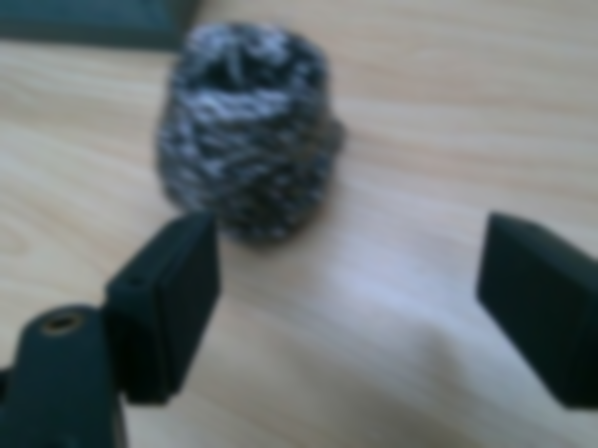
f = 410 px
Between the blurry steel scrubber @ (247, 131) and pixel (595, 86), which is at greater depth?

pixel (595, 86)

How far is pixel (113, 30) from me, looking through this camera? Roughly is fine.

201mm

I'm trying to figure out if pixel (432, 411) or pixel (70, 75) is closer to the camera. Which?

pixel (432, 411)

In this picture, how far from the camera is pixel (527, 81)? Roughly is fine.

173mm

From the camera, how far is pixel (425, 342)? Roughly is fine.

122mm

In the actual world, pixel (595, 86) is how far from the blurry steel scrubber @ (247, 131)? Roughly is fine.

158mm

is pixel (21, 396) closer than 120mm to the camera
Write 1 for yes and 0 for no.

1

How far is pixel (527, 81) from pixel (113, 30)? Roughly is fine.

196mm

